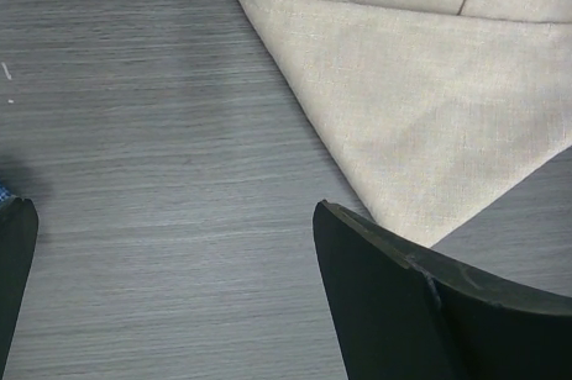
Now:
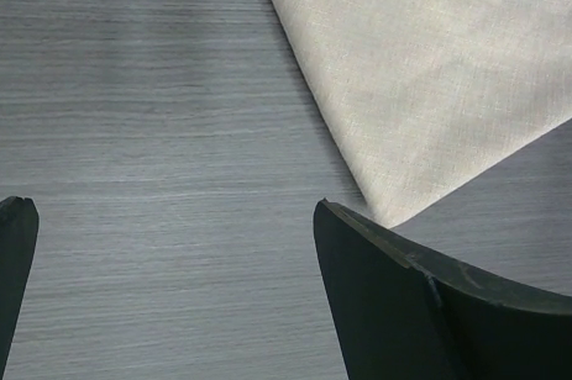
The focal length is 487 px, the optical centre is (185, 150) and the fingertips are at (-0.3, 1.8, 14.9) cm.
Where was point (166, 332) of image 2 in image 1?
[213, 364]
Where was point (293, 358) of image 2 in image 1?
out of view
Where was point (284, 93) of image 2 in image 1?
[305, 140]
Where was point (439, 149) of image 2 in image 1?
[446, 185]
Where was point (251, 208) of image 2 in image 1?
[284, 245]
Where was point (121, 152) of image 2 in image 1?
[164, 199]
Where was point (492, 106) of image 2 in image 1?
[493, 138]
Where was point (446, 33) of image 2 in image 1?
[435, 79]
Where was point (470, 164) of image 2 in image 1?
[478, 196]
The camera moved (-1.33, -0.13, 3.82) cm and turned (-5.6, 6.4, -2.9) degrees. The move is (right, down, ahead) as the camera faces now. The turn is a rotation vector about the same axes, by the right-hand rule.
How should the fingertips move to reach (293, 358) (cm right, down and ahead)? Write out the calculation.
Match in image 1: out of view, so can't triangulate
Estimated depth ≈ 33.4 cm
Right of the camera ≈ 7.5 cm
Down from the camera ≈ 14.4 cm
Offset = (right, down, depth) - fingertips = (7.5, 14.4, 33.4) - (-0.3, 1.8, 14.9) = (7.8, 12.6, 18.5) cm
Would the fingertips close on that exact spot? no
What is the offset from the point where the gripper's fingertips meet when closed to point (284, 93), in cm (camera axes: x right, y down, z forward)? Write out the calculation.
Match in image 1: (305, 140)
Lens distortion: small
Without the rotation = (305, 140) rotated by (5.6, -6.4, 2.9) degrees = (251, 97)
Parallax in x = 251 - 284 = -33 px
Pixels from centre = 251 - 185 = 66 px
Depth = (focal length × move right - pixels from centre × move ahead) / parallax = (487 × (-1.33) - 66 × 3.82) / (-33) = (-647.71 - 252.12) / (-33) = -899.83 / (-33) = 27.3 cm
Right of the camera = (x - centre x) × depth / focal length = (284 - 185) × 27.3 / 487 = 5.5 cm
Down from the camera = (y - centre y) × depth / focal length = (93 - 150) × 27.3 / 487 = -3.2 cm
Offset = (right, down, depth) - fingertips = (5.5, -3.2, 27.3) - (-0.3, 1.8, 14.9) = (5.8, -5.0, 12.4) cm
Would the fingertips close on that exact spot? no
